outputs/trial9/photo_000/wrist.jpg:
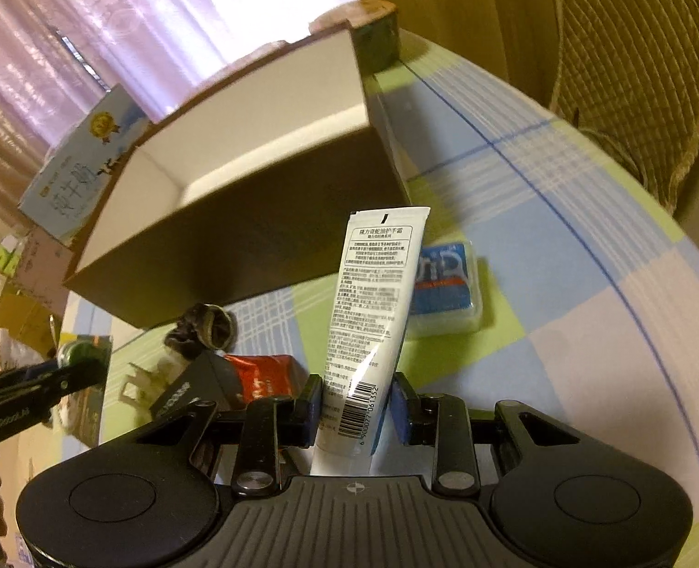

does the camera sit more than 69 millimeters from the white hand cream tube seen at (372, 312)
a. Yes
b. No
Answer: a
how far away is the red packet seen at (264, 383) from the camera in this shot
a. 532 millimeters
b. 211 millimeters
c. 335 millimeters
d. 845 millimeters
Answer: b
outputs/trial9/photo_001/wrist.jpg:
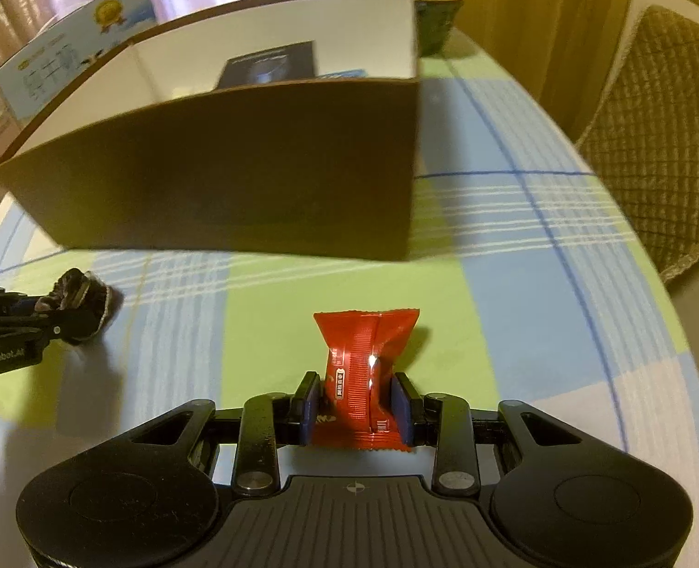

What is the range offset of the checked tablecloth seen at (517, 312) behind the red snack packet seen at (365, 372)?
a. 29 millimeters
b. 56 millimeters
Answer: b
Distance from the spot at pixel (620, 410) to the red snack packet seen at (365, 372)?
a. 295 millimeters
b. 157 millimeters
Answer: b
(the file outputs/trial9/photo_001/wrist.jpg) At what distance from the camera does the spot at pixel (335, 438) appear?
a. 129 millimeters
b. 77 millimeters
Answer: a
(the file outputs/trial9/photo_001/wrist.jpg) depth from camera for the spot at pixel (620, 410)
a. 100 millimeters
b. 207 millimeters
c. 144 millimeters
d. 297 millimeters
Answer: c
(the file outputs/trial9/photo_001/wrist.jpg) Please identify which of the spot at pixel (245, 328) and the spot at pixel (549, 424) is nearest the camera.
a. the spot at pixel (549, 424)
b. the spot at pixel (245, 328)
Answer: a
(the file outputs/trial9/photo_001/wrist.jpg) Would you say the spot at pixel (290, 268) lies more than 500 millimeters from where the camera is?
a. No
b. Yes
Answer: a
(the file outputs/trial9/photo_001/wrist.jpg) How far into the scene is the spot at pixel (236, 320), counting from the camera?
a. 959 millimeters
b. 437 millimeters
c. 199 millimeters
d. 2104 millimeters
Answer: c
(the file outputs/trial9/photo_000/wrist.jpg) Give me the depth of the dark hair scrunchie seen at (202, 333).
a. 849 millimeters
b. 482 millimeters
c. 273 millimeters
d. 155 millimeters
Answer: c
